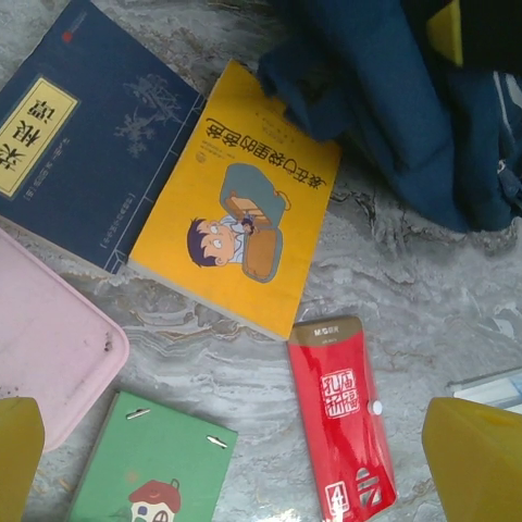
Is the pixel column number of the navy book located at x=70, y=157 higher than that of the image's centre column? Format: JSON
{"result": "no"}
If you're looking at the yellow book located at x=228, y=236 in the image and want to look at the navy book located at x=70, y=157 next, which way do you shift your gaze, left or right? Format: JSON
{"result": "left"}
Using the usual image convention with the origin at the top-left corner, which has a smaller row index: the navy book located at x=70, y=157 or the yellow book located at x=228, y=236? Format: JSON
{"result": "the navy book"}
